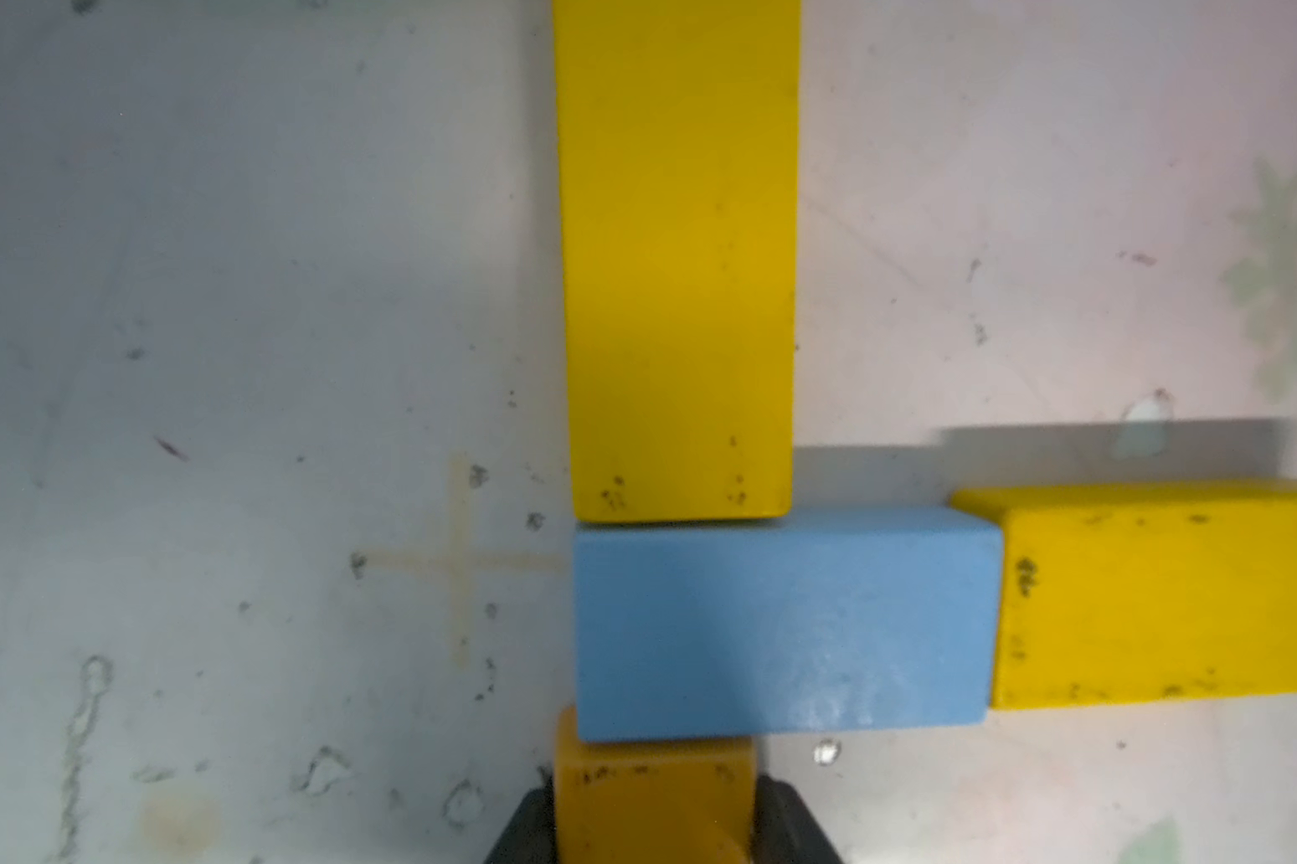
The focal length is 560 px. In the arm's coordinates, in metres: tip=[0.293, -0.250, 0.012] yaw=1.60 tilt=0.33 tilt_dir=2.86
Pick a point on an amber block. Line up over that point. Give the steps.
Amber block: pixel (656, 849)
Going straight down, the gripper lands at: (661, 788)
Offset right in the picture ≈ -0.002 m
Offset up in the picture ≈ 0.003 m
Picture right, in the arm's axes = (cos(yaw), sin(yaw)) = (cos(1.60), sin(1.60)) = (-0.029, 1.000)
Picture up, in the arm's axes = (-sin(yaw), cos(yaw)) = (-1.000, -0.029)
Move = offset right × picture right + offset up × picture up = -0.002 × (-0.029, 1.000) + 0.003 × (-1.000, -0.029) = (-0.003, -0.002) m
Target = tip + move = (0.293, -0.250) + (-0.003, -0.002) = (0.290, -0.252) m
Length of the move = √((-0.003)² + (-0.002)²) = 0.004 m
Lined up to begin with (within 0.02 m)? 0.004 < 0.02, so yes
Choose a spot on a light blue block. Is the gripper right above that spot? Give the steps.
Light blue block: pixel (780, 623)
Going straight down, the gripper lands at: (661, 788)
Offset right in the picture ≈ 0.014 m
Offset up in the picture ≈ 0.034 m
Picture right, in the arm's axes = (cos(yaw), sin(yaw)) = (cos(1.60), sin(1.60)) = (-0.029, 1.000)
Picture up, in the arm's axes = (-sin(yaw), cos(yaw)) = (-1.000, -0.029)
Move = offset right × picture right + offset up × picture up = 0.014 × (-0.029, 1.000) + 0.034 × (-1.000, -0.029) = (-0.034, 0.013) m
Target = tip + move = (0.293, -0.250) + (-0.034, 0.013) = (0.259, -0.237) m
Length of the move = √((-0.034)² + 0.013²) = 0.036 m
Lined up (within 0.02 m)? 0.036 ≥ 0.02, so no
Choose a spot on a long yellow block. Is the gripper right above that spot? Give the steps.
Long yellow block: pixel (676, 223)
Going straight down, the gripper lands at: (661, 788)
Offset right in the picture ≈ 0.000 m
Offset up in the picture ≈ 0.081 m
Picture right, in the arm's axes = (cos(yaw), sin(yaw)) = (cos(1.60), sin(1.60)) = (-0.029, 1.000)
Picture up, in the arm's axes = (-sin(yaw), cos(yaw)) = (-1.000, -0.029)
Move = offset right × picture right + offset up × picture up = 0.000 × (-0.029, 1.000) + 0.081 × (-1.000, -0.029) = (-0.081, -0.002) m
Target = tip + move = (0.293, -0.250) + (-0.081, -0.002) = (0.212, -0.252) m
Length of the move = √((-0.081)² + (-0.002)²) = 0.081 m
Lined up (within 0.02 m)? 0.081 ≥ 0.02, so no
